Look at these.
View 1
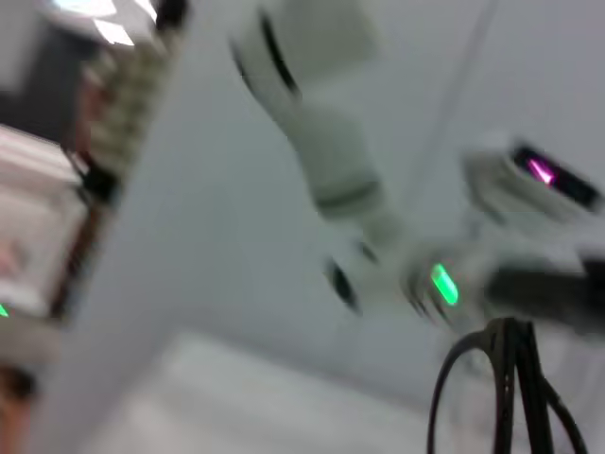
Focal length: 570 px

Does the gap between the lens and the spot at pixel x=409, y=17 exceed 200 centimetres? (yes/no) no
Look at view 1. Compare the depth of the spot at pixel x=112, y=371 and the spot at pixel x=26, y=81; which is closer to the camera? the spot at pixel x=112, y=371
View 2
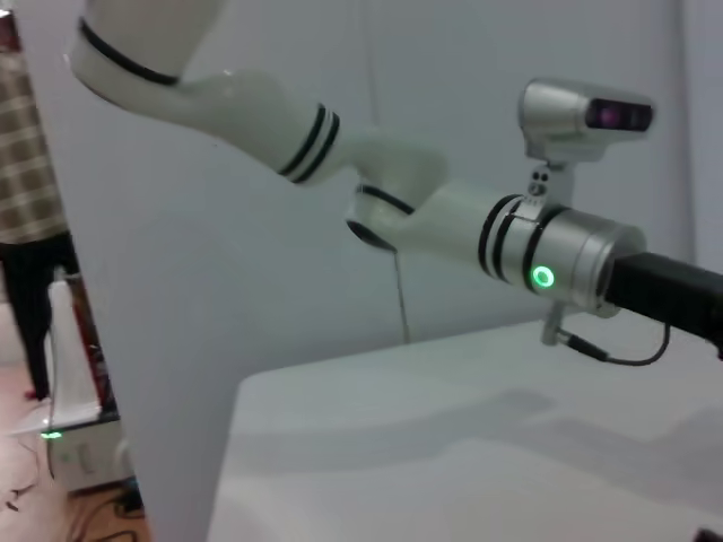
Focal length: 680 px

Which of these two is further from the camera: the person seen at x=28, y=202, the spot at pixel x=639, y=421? the person seen at x=28, y=202
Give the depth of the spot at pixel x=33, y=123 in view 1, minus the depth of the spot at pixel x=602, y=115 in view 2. 236.1 centimetres
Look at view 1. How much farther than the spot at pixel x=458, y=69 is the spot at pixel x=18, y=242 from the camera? about 194.5 centimetres
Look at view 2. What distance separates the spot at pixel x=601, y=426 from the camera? about 61.1 centimetres
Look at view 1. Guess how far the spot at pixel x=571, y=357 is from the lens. about 81.7 centimetres
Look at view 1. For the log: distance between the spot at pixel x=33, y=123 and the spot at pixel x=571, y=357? about 271.3 centimetres
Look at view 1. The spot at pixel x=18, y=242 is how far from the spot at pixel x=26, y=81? about 77.8 centimetres
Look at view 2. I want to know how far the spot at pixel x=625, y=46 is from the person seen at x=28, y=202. about 146.6 centimetres
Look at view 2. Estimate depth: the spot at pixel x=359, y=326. about 87.2 centimetres
